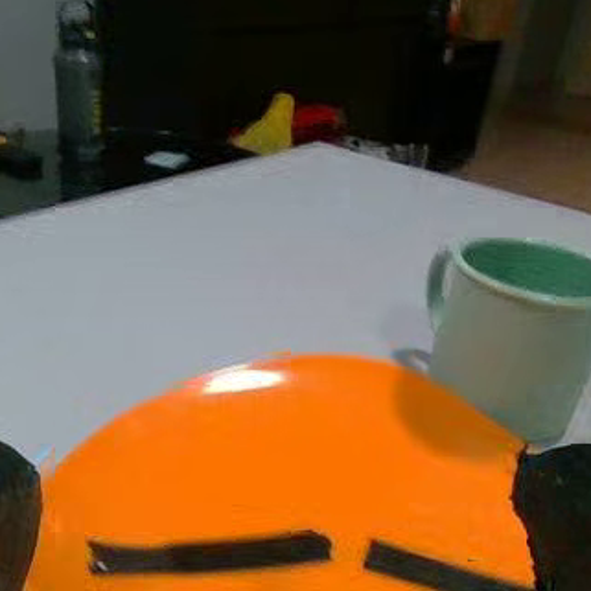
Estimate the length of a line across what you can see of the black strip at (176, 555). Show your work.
Real span ≈ 9.2 cm
Edge pixels: (93, 560), (331, 548)
Apparent span = √((331 − 93)² + (560 − 548)²) = 238 px
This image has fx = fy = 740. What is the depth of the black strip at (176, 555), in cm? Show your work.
Depth = focal length × real span ÷ apparent span = 740 × 9.2 ÷ 238 = 28.6 cm
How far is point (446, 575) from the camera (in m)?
0.284
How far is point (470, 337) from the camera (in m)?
0.341
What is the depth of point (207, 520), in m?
0.303
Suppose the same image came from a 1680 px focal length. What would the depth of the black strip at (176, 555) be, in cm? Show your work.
Depth = focal length × real span ÷ apparent span = 1680 × 9.2 ÷ 238 = 64.9 cm
